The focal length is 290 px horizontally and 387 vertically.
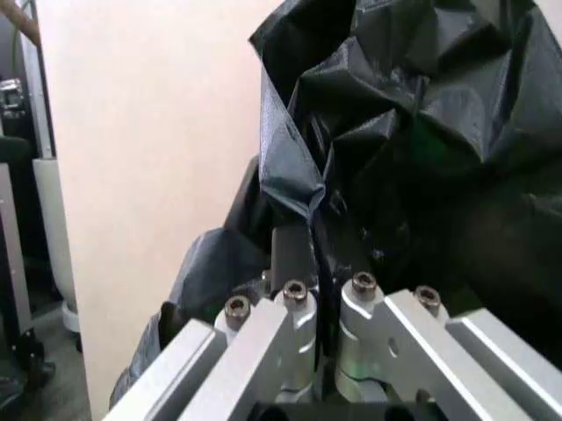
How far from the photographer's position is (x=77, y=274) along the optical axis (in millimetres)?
585

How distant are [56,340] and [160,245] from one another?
886 millimetres

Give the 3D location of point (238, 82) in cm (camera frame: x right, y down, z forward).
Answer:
(-5.1, -12.7, 37.1)

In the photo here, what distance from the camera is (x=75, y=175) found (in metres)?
0.545

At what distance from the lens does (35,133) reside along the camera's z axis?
1110 mm

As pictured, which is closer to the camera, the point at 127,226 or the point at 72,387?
the point at 127,226

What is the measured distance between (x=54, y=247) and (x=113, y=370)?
520mm

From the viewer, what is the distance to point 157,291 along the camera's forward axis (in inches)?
19.16

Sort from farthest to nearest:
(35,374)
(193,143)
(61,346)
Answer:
1. (61,346)
2. (35,374)
3. (193,143)

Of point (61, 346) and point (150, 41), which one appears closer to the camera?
point (150, 41)

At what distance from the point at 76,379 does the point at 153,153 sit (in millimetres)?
735

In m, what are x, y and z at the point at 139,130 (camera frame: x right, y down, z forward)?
(-0.224, -0.099, 0.459)

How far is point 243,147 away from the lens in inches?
14.95

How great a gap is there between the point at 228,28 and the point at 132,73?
0.613ft

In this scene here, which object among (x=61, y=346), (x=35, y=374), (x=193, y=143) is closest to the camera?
(x=193, y=143)

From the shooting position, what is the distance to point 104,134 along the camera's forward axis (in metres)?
0.496

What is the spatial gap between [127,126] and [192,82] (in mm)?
147

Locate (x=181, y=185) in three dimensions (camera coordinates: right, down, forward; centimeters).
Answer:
(-14.7, -3.1, 43.5)

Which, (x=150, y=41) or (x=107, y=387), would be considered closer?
(x=150, y=41)

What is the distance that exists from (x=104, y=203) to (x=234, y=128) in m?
0.302

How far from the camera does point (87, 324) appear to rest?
23.37 inches

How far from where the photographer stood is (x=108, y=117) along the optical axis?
19.07 inches

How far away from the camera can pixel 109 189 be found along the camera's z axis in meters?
0.508
